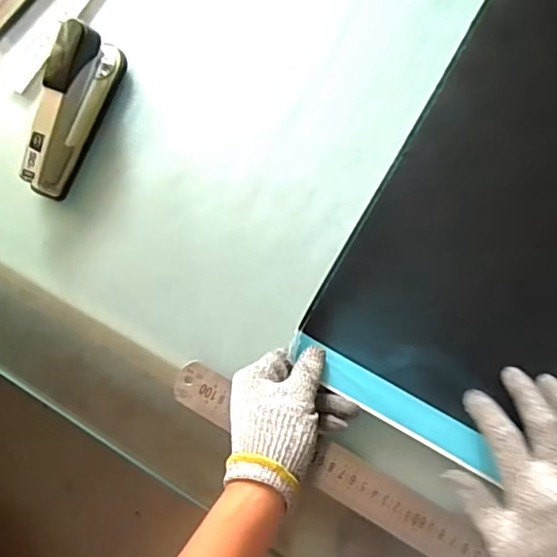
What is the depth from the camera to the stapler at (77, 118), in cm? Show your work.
Edge pixels: (98, 32), (36, 192)
True size across the view ≈ 15.3 cm
Size in pixels = √((98 - 36)² + (192 - 32)²) = 172 px
Focal length ≈ 550 px
Depth = focal length · true size / size in pixels = 550 · 15.3 / 172 = 48.9 cm
